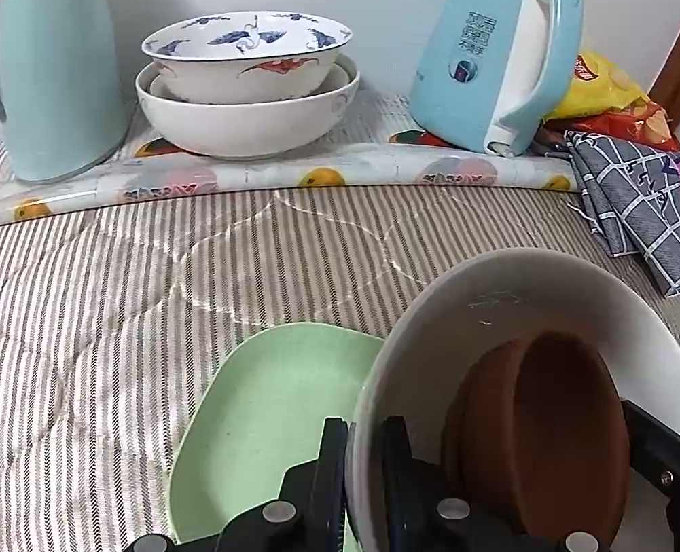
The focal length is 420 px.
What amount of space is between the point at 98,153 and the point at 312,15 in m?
0.242

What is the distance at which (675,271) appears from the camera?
296 millimetres

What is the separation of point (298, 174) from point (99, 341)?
0.193 m

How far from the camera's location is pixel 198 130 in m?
0.283

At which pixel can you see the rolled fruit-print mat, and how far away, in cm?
[261, 178], 32.0 cm

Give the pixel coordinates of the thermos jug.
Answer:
(43, 49)

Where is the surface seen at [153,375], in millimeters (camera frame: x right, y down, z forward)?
(-111, 56, 225)

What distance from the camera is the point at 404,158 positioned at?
346 millimetres

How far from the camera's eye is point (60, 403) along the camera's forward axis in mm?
204

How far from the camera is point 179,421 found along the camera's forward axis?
20.9 centimetres

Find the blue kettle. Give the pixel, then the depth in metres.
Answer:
(498, 62), 0.331 metres

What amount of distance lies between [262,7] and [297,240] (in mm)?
280

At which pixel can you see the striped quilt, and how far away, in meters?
(98,314), 0.243 meters

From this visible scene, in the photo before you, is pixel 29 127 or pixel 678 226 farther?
pixel 678 226

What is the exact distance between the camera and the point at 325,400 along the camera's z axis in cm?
21.7

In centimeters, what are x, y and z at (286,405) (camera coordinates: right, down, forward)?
(-2.9, 6.8, 21.3)

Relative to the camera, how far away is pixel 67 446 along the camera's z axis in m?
0.188

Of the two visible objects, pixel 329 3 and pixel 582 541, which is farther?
pixel 329 3

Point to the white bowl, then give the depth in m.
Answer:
[512,300], 0.119 m

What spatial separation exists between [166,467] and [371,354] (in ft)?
0.420

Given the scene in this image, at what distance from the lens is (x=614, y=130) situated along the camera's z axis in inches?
16.93

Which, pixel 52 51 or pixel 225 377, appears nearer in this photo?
pixel 225 377
